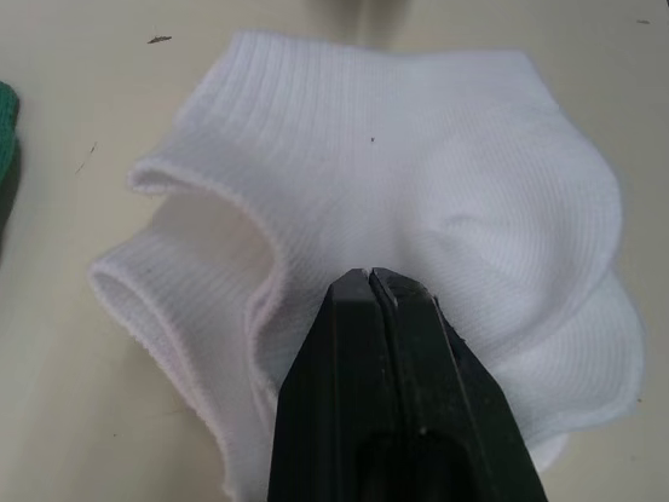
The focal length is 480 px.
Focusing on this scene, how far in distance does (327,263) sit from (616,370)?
5.7 cm

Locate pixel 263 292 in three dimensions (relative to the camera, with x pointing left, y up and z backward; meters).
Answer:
(0.013, -0.007, -0.085)

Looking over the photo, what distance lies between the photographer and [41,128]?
0.449 ft

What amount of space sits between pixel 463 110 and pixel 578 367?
0.063m

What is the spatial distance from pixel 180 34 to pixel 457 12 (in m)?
0.089

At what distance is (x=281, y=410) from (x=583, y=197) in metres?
0.073

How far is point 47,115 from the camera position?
0.455ft

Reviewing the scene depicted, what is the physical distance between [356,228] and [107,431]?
67mm

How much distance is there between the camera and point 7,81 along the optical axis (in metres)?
0.146

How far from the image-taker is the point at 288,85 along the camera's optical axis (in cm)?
10.7

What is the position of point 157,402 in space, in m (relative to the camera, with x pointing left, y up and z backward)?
(0.037, -0.031, -0.100)

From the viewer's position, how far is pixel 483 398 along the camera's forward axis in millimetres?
62

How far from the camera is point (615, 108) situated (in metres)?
0.133

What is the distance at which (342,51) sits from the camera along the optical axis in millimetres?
119

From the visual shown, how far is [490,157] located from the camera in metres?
0.106

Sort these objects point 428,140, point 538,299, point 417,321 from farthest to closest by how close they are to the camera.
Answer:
point 428,140
point 538,299
point 417,321

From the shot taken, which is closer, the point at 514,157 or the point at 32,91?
the point at 514,157

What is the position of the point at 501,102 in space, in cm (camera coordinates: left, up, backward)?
(-4.0, 3.6, -11.5)

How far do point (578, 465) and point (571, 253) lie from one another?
0.131 feet

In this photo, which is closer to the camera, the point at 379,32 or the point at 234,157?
the point at 234,157

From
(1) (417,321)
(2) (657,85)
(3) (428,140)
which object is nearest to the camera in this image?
(1) (417,321)

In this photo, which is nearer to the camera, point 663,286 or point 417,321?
point 417,321

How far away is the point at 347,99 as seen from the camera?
113 millimetres
